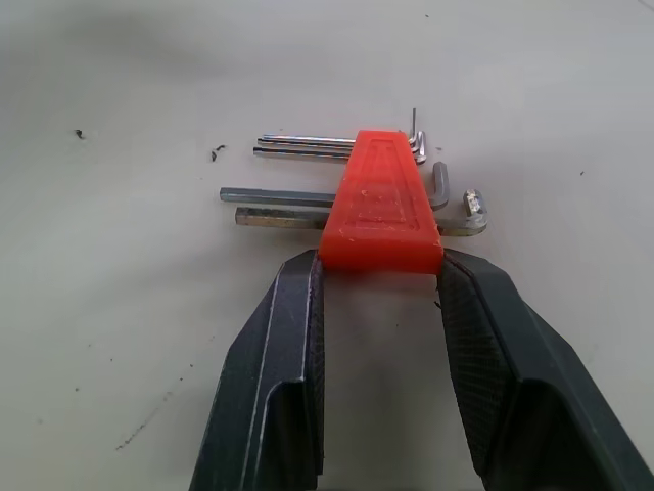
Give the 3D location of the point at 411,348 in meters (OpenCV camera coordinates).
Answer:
(0.019, 0.023, 0.091)

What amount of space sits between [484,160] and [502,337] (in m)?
0.076

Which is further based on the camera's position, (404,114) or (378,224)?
(404,114)

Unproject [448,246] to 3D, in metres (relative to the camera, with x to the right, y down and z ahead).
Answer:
(0.032, 0.001, 0.107)

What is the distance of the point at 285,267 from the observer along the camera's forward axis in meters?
0.084

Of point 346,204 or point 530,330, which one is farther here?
point 346,204

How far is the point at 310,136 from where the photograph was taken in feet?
0.413

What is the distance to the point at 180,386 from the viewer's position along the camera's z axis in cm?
8.4

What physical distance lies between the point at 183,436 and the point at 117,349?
2.4 centimetres

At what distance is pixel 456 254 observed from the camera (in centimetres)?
8.8

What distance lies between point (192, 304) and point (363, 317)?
0.131ft

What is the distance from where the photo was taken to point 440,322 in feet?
0.316

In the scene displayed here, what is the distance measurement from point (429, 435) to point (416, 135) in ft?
0.288

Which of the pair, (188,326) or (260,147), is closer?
(188,326)

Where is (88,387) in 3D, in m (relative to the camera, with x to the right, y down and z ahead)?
(-0.049, 0.029, 0.083)

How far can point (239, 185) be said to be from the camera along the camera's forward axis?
113 mm

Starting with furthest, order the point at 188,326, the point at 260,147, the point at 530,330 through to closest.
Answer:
the point at 260,147 → the point at 188,326 → the point at 530,330

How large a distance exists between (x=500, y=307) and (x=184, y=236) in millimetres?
75

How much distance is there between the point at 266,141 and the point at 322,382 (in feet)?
0.258

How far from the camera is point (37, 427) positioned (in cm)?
7.8

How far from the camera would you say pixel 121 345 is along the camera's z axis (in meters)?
0.088

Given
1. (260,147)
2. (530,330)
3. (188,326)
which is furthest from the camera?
(260,147)

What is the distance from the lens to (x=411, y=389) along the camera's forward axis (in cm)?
8.4
